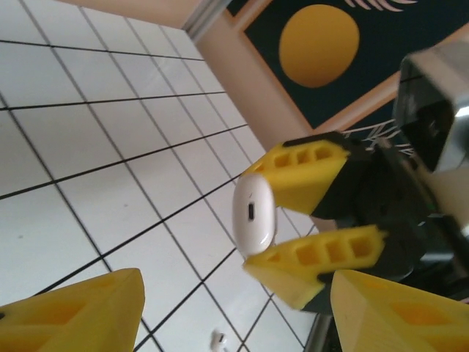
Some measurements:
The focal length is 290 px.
**Question:** How wide is the white charging case at (254, 219), for grasping purposes?
Options: 0.5cm | 2.1cm | 1.0cm
**Answer:** 2.1cm

**Question:** From the image, estimate how long the white charging case at (254, 219) really is.
Options: 4.0cm | 2.3cm
**Answer:** 4.0cm

